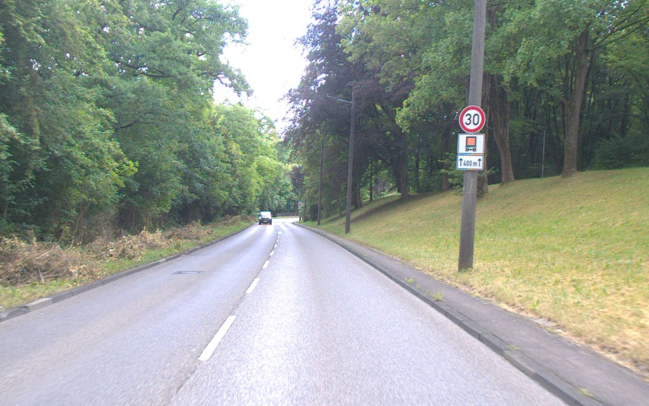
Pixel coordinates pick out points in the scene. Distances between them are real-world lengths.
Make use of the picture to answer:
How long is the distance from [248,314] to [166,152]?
21.6 metres

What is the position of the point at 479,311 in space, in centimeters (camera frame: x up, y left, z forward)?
(-155, -232, 988)

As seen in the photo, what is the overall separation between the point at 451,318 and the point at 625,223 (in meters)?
7.97

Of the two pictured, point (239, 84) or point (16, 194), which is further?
point (239, 84)

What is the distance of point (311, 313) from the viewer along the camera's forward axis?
33.8ft

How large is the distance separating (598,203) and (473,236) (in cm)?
412

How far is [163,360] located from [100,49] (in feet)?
41.2

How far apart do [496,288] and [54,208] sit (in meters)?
14.2

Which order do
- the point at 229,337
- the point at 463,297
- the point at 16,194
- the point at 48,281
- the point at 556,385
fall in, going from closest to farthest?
1. the point at 556,385
2. the point at 229,337
3. the point at 463,297
4. the point at 48,281
5. the point at 16,194

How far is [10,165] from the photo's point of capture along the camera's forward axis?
15.7 metres

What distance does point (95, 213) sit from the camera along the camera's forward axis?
26161 millimetres

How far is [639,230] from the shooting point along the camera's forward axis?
47.7ft

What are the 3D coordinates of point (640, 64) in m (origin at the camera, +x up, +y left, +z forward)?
(7.02, -16.89, 35.32)

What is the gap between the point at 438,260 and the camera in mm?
18379

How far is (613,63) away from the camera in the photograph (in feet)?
124

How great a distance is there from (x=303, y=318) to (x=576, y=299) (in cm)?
396

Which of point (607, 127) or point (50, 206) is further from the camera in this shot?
point (607, 127)

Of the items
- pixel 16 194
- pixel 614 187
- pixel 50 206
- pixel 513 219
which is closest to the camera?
pixel 16 194

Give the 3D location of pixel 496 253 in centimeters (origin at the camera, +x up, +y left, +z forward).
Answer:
(-124, -443, 1696)

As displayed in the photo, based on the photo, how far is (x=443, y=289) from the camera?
12.8 meters

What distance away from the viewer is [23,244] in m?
14.7

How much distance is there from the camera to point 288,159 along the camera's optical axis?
60.8m

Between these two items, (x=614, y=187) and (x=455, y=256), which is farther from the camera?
(x=614, y=187)
